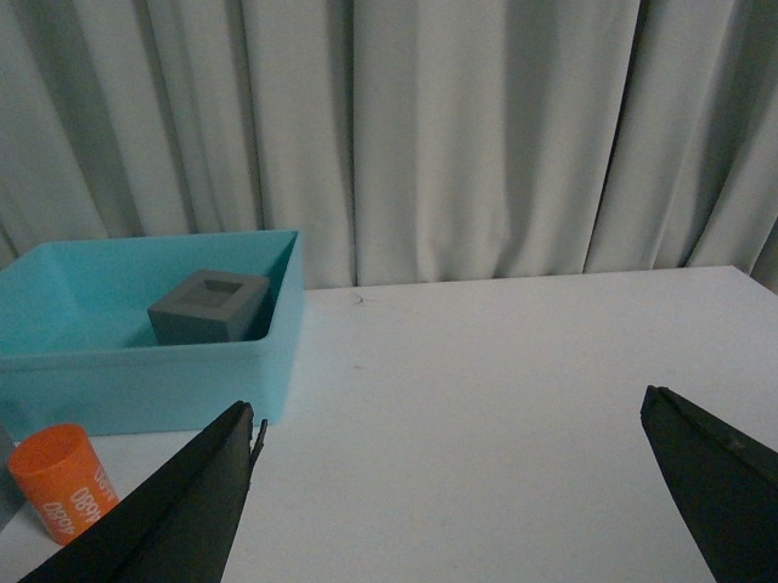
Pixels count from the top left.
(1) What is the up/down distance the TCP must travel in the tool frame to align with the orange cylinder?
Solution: down by 8.1 inches
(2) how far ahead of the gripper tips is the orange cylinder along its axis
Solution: roughly 5.8 inches
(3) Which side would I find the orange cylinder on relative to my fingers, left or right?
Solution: left
